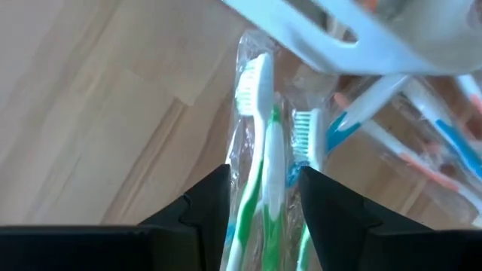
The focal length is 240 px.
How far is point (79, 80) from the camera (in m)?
0.136
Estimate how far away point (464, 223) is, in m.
0.186
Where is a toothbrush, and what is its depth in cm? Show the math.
Location: (370, 102)
Edges: (356, 100), (371, 117)
Apparent size = sqrt((371 - 356)^2 + (117 - 100)^2) = 23 px
True size: about 1.4 cm
Depth = focal length * true size / apparent size = 240 * 1.4 / 23 = 14.6 cm
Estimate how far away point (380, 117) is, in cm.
16.0
